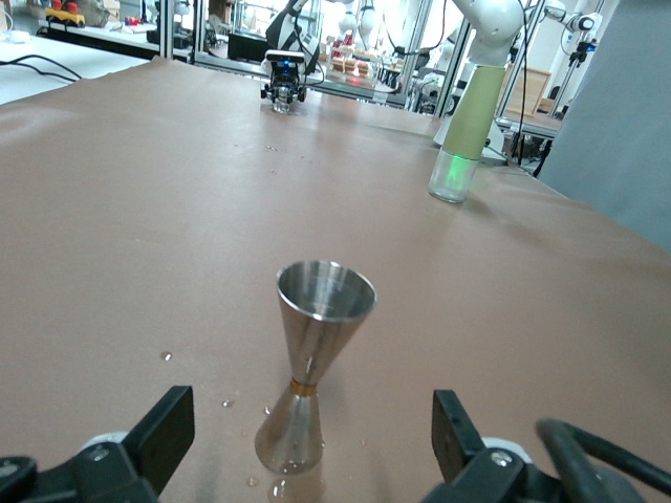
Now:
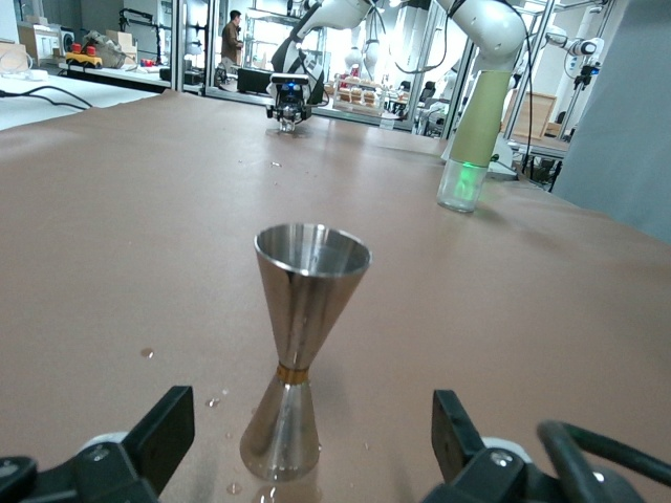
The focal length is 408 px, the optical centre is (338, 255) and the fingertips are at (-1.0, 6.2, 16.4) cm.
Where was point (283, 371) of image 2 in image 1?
[295, 385]
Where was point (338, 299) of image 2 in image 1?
[345, 335]
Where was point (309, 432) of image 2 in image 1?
[315, 433]
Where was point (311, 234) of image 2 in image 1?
[325, 269]
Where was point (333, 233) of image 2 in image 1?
[345, 270]
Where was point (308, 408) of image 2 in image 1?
[315, 414]
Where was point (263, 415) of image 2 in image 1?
[276, 418]
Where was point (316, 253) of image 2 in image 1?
[328, 286]
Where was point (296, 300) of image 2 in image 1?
[311, 336]
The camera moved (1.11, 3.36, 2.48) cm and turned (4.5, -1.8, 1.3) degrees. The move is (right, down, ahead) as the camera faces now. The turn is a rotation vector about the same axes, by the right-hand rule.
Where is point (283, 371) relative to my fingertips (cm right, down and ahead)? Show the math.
Match in image 1: (295, 385)
Lens distortion: small
With the camera's turn undone = (295, 385) rotated by (-4.5, 1.8, -1.3) degrees = (310, 422)
Shift in y = 422 − 371 = 51 px
Pixels from centre = 422 − 255 = 167 px
Depth = (focal length × move down − pixels from centre × move ahead) ÷ shift = (408 × 3.36 − 167 × 2.48) ÷ 51 = (1370.88 − 414.16) ÷ 51 = 956.72 ÷ 51 = 18.8 cm
Right of the camera = (x − centre x) × depth ÷ focal length = (283 − 338) × 18.8 ÷ 408 = -2.5 cm
Down from the camera = (y − centre y) × depth ÷ focal length = (371 − 255) × 18.8 ÷ 408 = 5.3 cm
From the fingertips = (right, down, depth) − fingertips = (-2.5, 5.3, 18.8) − (-1.0, 6.2, 16.4) = (-1.5, -0.9, 2.4) cm
Would closing now pinch that exact spot? no
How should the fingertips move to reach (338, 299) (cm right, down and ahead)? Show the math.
Match in image 1: (345, 335)
Lens distortion: small
With the camera's turn undone = (345, 335) rotated by (-4.5, 1.8, -1.3) degrees = (360, 369)
Shift in y = 369 − 299 = 70 px
Pixels from centre = 369 − 255 = 114 px
Depth = (focal length × move down − pixels from centre × move ahead) ÷ shift = (408 × 3.36 − 114 × 2.48) ÷ 70 = (1370.88 − 282.72) ÷ 70 = 1088.16 ÷ 70 = 15.5 cm
Right of the camera = (x − centre x) × depth ÷ focal length = (338 − 338) × 15.5 ÷ 408 = 0.0 cm
Down from the camera = (y − centre y) × depth ÷ focal length = (299 − 255) × 15.5 ÷ 408 = 1.7 cm
From the fingertips = (right, down, depth) − fingertips = (0.0, 1.7, 15.5) − (-1.0, 6.2, 16.4) = (1.0, -4.5, -0.9) cm
Would closing now pinch that exact spot? no
